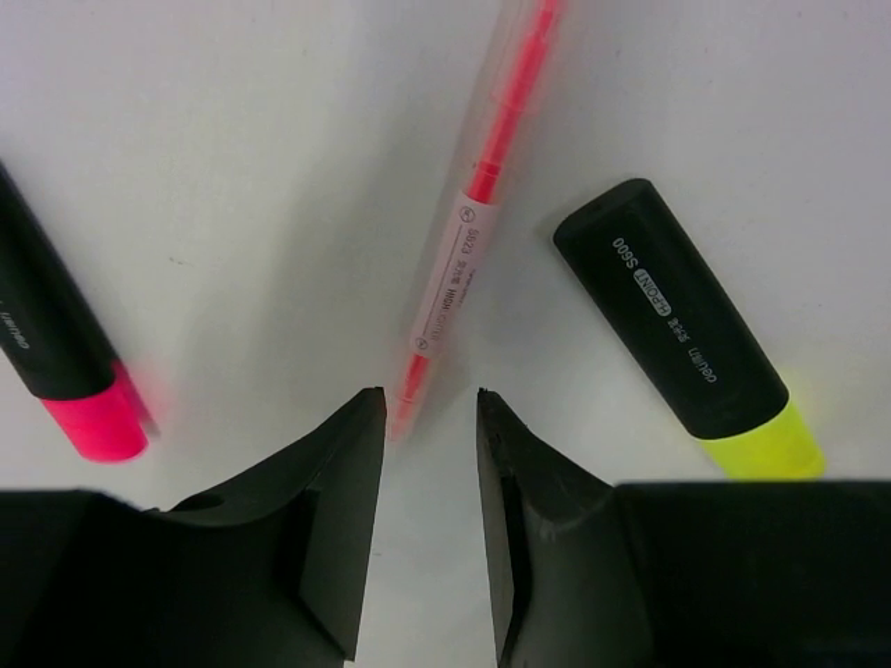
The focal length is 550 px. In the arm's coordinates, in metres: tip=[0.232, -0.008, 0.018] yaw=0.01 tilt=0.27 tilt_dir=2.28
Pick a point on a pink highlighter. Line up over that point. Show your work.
Pink highlighter: at (531, 24)
Going straight down, the gripper lands at: (435, 369)
Error right in the picture: about 0.021 m
Error up in the picture: about 0.089 m
Picture right, in the arm's axes = (cos(yaw), sin(yaw)) = (cos(0.01), sin(0.01)) = (1.000, 0.010)
Picture up, in the arm's axes = (-sin(yaw), cos(yaw)) = (-0.010, 1.000)
Move = error right * picture right + error up * picture up = 0.021 * (1.000, 0.010) + 0.089 * (-0.010, 1.000) = (0.020, 0.089) m
Goal = tip + move = (0.232, -0.008) + (0.020, 0.089) = (0.252, 0.081) m
Length of the move = sqrt(0.020^2 + 0.089^2) = 0.091 m
Already lined up (within 0.02 m)? 0.091 >= 0.02, so no
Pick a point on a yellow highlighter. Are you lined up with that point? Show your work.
Yellow highlighter: at (627, 247)
Going straight down, the gripper lands at: (435, 369)
Error right in the picture: about 0.045 m
Error up in the picture: about 0.049 m
Picture right, in the arm's axes = (cos(yaw), sin(yaw)) = (cos(0.01), sin(0.01)) = (1.000, 0.010)
Picture up, in the arm's axes = (-sin(yaw), cos(yaw)) = (-0.010, 1.000)
Move = error right * picture right + error up * picture up = 0.045 * (1.000, 0.010) + 0.049 * (-0.010, 1.000) = (0.045, 0.049) m
Goal = tip + move = (0.232, -0.008) + (0.045, 0.049) = (0.277, 0.041) m
Length of the move = sqrt(0.045^2 + 0.049^2) = 0.067 m
Lined up (within 0.02 m)? 0.067 >= 0.02, so no
